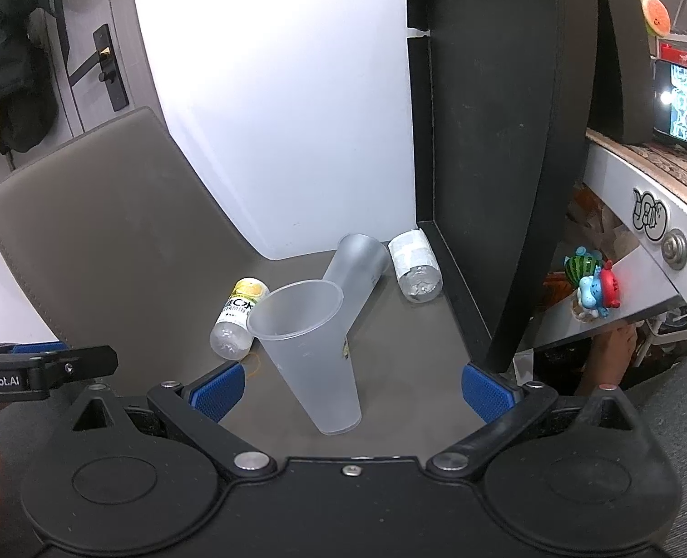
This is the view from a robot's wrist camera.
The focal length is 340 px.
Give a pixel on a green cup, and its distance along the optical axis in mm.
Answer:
This photo doesn't show any green cup.
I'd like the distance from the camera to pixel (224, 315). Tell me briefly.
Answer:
Roughly 470 mm.
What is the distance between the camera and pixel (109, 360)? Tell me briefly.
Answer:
Maybe 164 mm.
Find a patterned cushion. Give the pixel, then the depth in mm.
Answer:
The camera can't see the patterned cushion from here.
